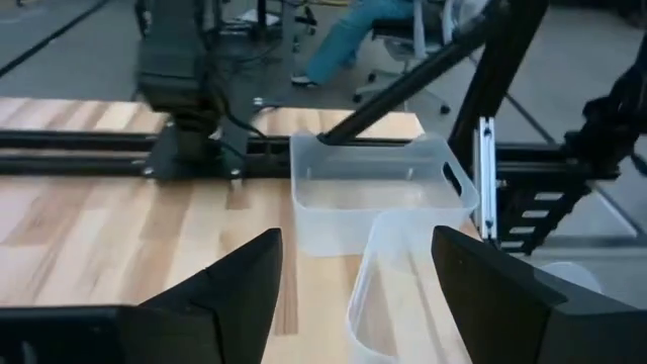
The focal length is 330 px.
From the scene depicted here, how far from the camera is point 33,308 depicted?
36mm

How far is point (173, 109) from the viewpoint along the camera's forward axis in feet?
1.23

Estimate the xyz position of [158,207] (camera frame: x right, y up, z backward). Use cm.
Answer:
(-20.5, -2.7, -39.7)

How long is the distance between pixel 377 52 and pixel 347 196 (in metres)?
2.82

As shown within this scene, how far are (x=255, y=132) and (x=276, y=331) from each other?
0.29 m

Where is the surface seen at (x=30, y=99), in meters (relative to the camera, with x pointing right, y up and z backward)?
(-0.476, 0.138, -0.521)

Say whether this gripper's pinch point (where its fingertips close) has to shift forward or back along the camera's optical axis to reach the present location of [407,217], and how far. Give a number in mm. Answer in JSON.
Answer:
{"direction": "forward", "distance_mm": 236}

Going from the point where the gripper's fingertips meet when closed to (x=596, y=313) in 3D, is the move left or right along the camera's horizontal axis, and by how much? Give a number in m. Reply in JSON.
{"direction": "right", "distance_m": 0.032}

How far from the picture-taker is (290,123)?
0.56 meters

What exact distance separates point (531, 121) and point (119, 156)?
8.490 ft

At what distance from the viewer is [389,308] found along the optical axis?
32.8 cm

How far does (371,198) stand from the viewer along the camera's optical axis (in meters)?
0.45

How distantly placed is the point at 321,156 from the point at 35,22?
3674 mm

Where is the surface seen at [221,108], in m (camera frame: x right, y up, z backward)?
(-0.125, 0.091, -0.389)

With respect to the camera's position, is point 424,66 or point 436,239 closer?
point 436,239

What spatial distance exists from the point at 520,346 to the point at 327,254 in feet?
1.00

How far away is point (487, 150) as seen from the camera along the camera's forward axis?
16.96 inches

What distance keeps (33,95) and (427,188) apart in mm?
2528

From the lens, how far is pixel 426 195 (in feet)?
1.53

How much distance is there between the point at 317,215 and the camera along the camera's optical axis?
0.32 metres

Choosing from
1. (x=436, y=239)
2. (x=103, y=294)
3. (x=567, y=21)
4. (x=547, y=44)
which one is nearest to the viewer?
(x=436, y=239)

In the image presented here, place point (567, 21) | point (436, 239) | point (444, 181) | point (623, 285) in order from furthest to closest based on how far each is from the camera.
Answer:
point (567, 21) > point (623, 285) > point (444, 181) > point (436, 239)

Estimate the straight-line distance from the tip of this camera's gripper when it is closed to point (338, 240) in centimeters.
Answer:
24.2

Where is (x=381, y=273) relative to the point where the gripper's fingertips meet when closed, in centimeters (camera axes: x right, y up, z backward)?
(5.0, -7.7, -24.7)

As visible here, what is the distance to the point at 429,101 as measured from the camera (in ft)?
7.59

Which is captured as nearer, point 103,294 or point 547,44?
point 103,294
